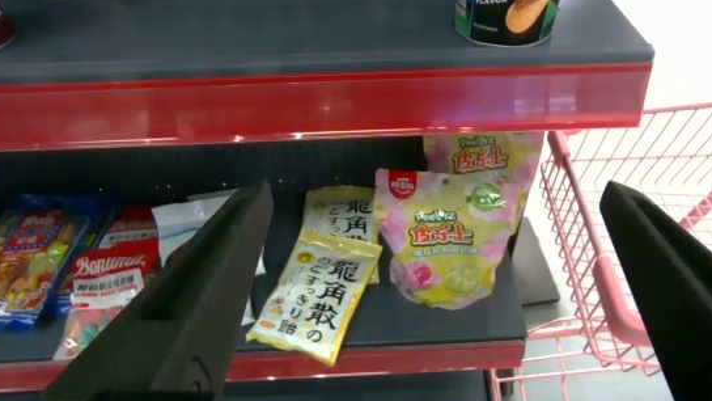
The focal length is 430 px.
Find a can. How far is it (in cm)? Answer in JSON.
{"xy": [505, 1], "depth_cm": 25.1}
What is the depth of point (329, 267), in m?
0.639
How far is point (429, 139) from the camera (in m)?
0.628
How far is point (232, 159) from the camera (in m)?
0.713
